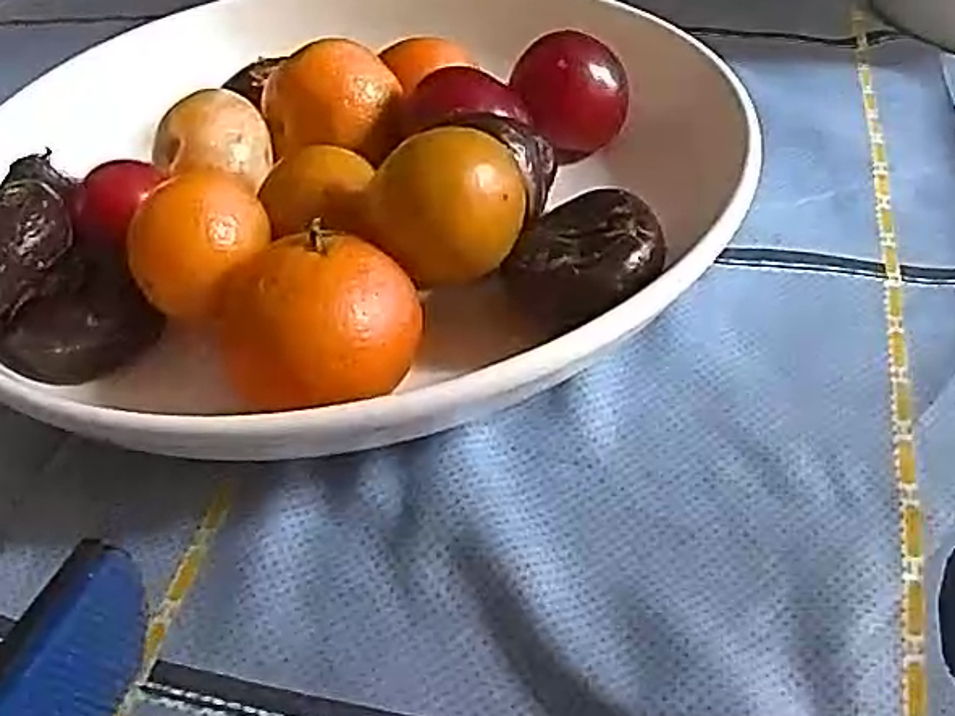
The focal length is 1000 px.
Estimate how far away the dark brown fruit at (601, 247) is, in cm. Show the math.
True size: about 3.9 cm
Opposite edges: (512, 297), (655, 218)
Apparent size = sqrt((655 - 512)^2 + (297 - 218)^2) = 163 px
Distance = focal length * true size / apparent size = 1000 * 3.9 / 163 = 23.9 cm
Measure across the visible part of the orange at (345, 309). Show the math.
True size: about 4.6 cm
Opposite edges: (216, 334), (416, 296)
Apparent size = sqrt((416 - 216)^2 + (334 - 296)^2) = 204 px
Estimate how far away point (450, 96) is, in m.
0.28
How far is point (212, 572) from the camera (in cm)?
20.2
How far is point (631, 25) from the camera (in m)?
0.35
